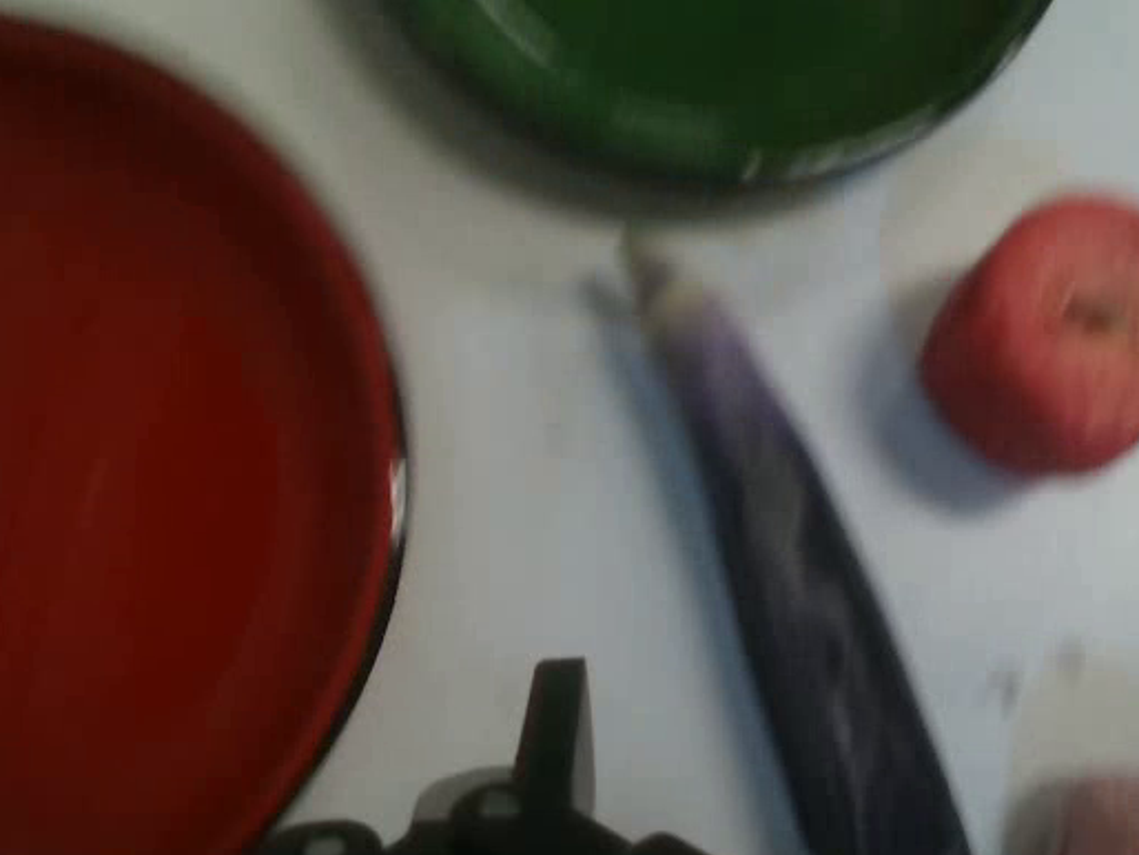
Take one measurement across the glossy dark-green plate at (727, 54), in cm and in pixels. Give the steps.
Actual size: about 16.4 cm
Edge pixels: (435, 54), (1011, 54)
Size in the image = 1011 - 435 = 576 px
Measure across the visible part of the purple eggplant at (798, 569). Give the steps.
Actual size: about 3.5 cm
Edge pixels: (732, 592), (853, 550)
Size in the image = sqrt((853 - 732)^2 + (592 - 550)^2) = 128 px
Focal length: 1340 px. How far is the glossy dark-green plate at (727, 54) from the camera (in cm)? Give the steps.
Distance = focal length * actual size / size in the image = 1340 * 16.4 / 576 = 38.2 cm
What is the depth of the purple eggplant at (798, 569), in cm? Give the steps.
Distance = focal length * actual size / size in the image = 1340 * 3.5 / 128 = 36.6 cm
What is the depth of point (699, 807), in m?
0.368
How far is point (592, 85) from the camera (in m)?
0.385
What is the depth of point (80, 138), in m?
0.365
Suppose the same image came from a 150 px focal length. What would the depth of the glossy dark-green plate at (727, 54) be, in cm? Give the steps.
Distance = focal length * actual size / size in the image = 150 * 16.4 / 576 = 4.3 cm
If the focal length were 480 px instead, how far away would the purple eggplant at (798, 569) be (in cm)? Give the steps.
Distance = focal length * actual size / size in the image = 480 * 3.5 / 128 = 13.1 cm
